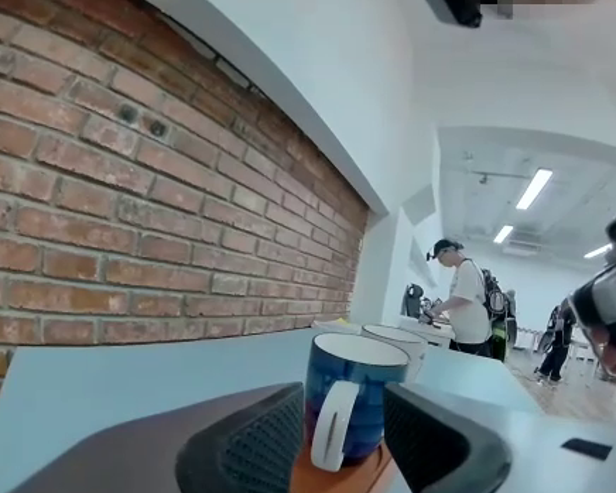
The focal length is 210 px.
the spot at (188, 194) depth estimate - 0.46 m
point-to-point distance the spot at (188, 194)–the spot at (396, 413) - 0.53 m
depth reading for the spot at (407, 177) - 1.14 m
